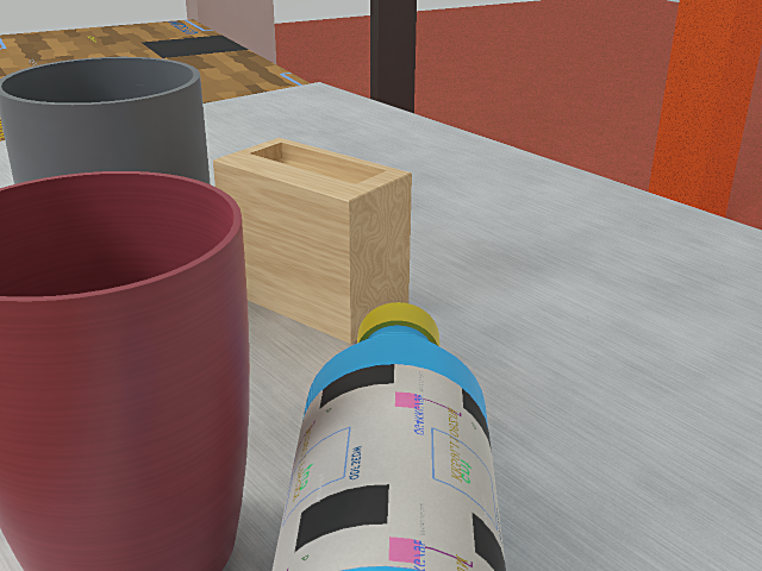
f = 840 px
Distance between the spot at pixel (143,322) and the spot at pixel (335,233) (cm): 16.3 centimetres
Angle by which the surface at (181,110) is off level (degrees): 90°
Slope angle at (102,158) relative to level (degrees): 90°
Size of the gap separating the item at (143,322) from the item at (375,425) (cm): 1.4 centimetres
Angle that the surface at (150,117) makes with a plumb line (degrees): 0°
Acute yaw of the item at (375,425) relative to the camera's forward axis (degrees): 2°
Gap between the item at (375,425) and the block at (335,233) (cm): 4.2 centimetres
